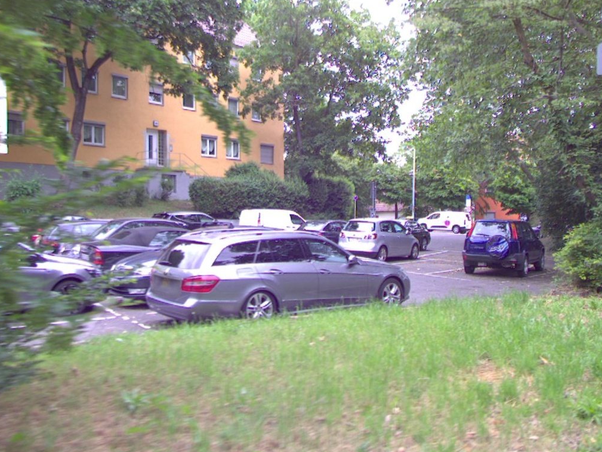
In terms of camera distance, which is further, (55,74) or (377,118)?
(377,118)

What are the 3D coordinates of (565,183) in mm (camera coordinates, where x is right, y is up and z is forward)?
(11991, 1879, 27574)

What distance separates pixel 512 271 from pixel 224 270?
12.8m

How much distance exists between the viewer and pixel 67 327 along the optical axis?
8571mm

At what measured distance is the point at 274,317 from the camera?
783cm

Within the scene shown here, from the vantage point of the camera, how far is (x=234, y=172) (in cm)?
3443

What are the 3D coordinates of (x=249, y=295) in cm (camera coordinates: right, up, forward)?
(-77, -99, 868)

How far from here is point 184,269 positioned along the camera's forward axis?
8508 millimetres

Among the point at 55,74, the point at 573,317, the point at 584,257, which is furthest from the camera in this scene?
the point at 584,257

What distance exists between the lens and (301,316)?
814 cm

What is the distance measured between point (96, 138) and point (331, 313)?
2772 cm

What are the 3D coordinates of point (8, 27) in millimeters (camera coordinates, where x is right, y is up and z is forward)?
(-846, 553, 1675)

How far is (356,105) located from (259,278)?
28.3 m

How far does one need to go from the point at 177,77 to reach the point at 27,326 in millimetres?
5716

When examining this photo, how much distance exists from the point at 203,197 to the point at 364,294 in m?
22.0

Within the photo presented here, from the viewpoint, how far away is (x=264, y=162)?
4149 centimetres

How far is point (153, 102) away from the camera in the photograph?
34653 mm

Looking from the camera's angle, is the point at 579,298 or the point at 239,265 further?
the point at 579,298

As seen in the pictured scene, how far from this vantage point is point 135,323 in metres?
8.94

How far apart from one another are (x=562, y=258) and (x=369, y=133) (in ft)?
95.6

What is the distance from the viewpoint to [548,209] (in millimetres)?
27661

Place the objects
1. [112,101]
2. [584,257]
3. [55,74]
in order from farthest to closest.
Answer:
[112,101] > [584,257] > [55,74]

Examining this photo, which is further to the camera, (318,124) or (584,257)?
(318,124)
